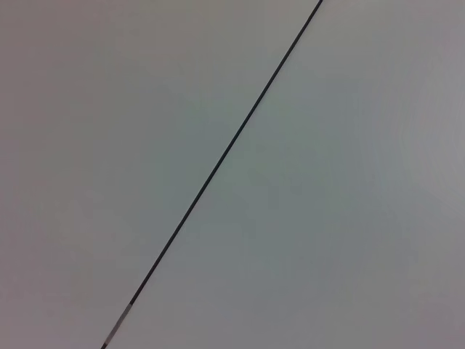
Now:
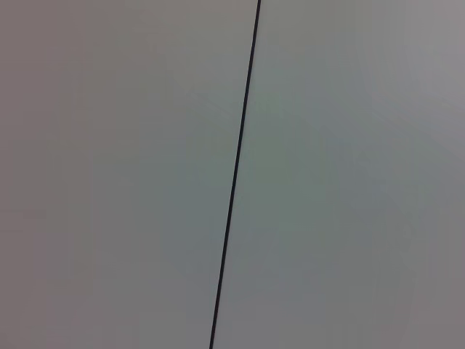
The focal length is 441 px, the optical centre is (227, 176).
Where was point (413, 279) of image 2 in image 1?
[355, 296]
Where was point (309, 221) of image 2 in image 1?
[286, 204]
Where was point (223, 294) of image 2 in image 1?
[181, 232]
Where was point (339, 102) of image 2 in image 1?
[360, 111]
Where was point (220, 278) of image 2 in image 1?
[185, 217]
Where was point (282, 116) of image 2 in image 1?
[303, 100]
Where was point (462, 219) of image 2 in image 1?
[422, 264]
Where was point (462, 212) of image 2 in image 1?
[425, 258]
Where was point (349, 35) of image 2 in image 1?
[396, 56]
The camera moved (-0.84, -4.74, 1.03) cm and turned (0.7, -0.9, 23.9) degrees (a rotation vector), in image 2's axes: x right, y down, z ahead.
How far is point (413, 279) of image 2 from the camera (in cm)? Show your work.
Same point in image 1: (355, 296)
Lens distortion: small
Corrected for the turn = (355, 296) rotated by (-0.7, 0.9, -23.9) degrees = (402, 238)
Shift in y = 238 - 279 = -41 px
Pixels from centre = 238 - 176 = 62 px
Depth = (focal length × move down - pixels from centre × move ahead) / shift = (441 × (-4.74) - 62 × 1.03) / (-41) = (-2090.34 - 63.86) / (-41) = -2154.2 / (-41) = 52.5 cm
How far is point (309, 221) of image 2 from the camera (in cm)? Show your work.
Same point in image 1: (286, 204)
Lens distortion: small
Corrected for the turn = (286, 204) rotated by (-0.7, 0.9, -23.9) degrees = (300, 182)
Shift in y = 182 - 221 = -39 px
Pixels from centre = 182 - 176 = 6 px
Depth = (focal length × move down - pixels from centre × move ahead) / shift = (441 × (-4.74) - 6 × 1.03) / (-39) = (-2090.34 - 6.18) / (-39) = -2096.52 / (-39) = 53.8 cm
